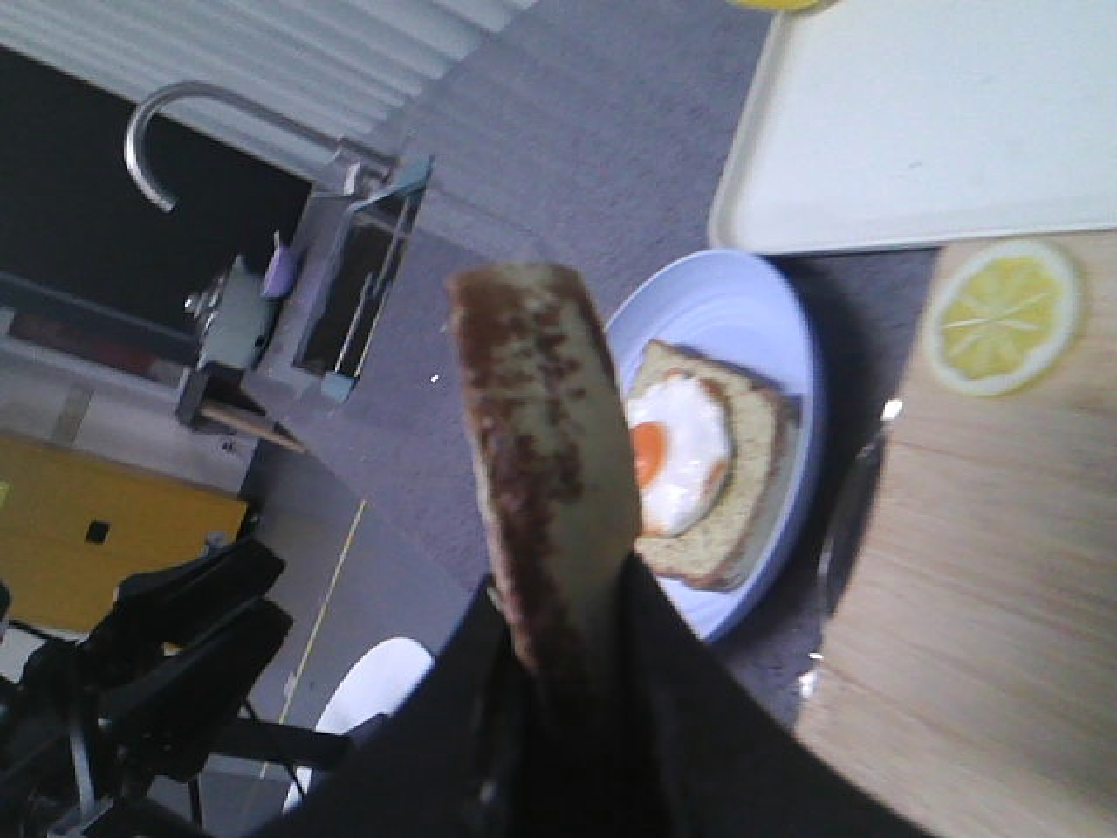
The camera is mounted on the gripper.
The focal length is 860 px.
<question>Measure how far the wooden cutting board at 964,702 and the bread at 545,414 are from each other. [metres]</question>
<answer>About 0.240 metres</answer>
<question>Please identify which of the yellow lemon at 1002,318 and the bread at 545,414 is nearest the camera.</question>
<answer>The bread</answer>
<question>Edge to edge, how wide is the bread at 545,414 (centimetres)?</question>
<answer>About 1.8 centimetres</answer>
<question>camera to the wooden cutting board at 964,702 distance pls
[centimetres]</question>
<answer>About 27.2 centimetres</answer>
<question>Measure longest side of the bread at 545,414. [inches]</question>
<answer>About 2.0 inches</answer>
